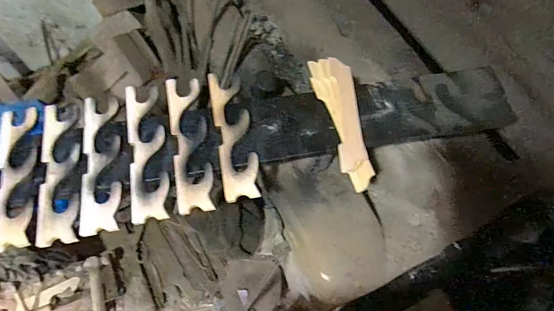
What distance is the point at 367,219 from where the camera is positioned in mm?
829

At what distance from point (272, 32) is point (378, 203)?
25.78 inches

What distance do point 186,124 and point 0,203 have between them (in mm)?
374

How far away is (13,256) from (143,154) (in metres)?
0.53

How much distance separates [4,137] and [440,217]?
3.261 ft

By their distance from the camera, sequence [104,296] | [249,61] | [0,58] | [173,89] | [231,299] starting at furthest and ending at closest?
1. [0,58]
2. [231,299]
3. [104,296]
4. [249,61]
5. [173,89]

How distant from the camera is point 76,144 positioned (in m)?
0.73

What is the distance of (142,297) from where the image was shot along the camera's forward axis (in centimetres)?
128.3

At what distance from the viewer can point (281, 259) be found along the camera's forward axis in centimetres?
138.0

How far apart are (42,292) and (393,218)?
112.6cm

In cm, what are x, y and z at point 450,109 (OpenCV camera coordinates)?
(41.8, -11.1, 86.7)

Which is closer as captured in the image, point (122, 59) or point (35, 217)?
point (35, 217)

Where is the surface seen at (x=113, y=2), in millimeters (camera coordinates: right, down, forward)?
(-642, -600, 1417)

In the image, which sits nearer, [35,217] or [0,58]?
[35,217]

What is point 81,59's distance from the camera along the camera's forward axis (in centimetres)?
157.7

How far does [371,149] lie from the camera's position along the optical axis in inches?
39.39

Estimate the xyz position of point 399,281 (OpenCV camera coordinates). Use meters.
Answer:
(0.433, 0.448, 1.265)

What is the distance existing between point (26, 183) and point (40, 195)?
0.04 meters

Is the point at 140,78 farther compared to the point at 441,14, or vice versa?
the point at 140,78

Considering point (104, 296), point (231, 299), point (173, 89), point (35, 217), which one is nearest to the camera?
point (35, 217)

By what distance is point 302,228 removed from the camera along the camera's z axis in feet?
2.79

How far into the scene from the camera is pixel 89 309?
3.930ft

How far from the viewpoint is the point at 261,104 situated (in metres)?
0.80
